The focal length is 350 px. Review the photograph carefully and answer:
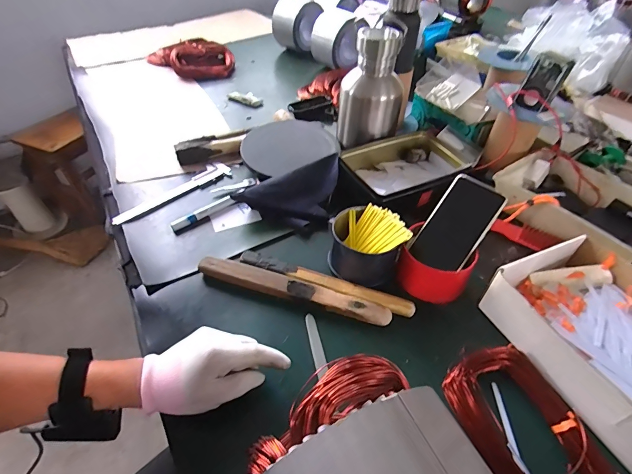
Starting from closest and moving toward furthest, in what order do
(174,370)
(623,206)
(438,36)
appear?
(174,370), (623,206), (438,36)

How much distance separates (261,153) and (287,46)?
0.741 metres

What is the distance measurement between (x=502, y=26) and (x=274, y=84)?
1.094 m

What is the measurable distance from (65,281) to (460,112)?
156.0 cm

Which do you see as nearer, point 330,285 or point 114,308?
point 330,285

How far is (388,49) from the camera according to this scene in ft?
2.061

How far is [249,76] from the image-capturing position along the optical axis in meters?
1.134

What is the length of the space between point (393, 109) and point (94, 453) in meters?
1.229

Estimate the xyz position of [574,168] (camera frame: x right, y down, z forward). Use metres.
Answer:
(0.493, -0.130, 0.674)

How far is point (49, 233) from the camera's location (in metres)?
1.653

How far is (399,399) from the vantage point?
0.219 metres

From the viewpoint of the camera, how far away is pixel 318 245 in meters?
0.590

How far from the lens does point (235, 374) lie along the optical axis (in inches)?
15.23

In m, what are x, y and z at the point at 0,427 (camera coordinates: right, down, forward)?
(-0.298, 0.181, 0.338)

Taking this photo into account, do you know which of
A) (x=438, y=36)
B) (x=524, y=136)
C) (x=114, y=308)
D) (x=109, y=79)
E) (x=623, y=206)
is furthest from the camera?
(x=114, y=308)

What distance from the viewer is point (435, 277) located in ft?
1.590

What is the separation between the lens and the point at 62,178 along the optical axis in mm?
1568

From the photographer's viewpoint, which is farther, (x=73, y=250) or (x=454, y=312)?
(x=73, y=250)

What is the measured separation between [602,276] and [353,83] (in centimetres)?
51.6

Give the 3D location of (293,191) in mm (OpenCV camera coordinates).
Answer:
(-39, -78, 610)

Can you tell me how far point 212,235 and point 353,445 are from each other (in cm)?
45.5

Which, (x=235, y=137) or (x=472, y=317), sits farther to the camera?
(x=235, y=137)

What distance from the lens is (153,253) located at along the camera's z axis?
0.556m
